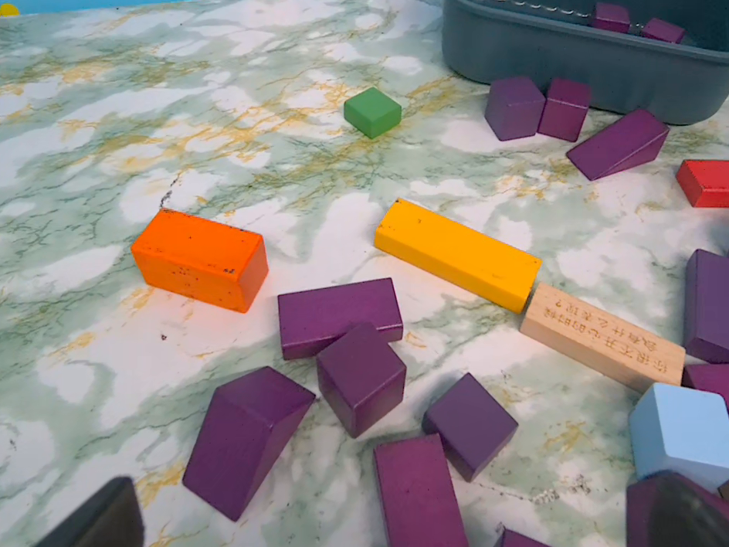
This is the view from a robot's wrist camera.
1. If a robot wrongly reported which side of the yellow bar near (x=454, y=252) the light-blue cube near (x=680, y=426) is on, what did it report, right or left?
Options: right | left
left
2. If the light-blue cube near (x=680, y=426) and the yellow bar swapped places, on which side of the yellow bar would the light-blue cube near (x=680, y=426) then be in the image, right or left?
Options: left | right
left
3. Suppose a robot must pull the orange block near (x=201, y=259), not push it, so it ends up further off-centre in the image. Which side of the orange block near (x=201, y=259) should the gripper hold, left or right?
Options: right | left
left
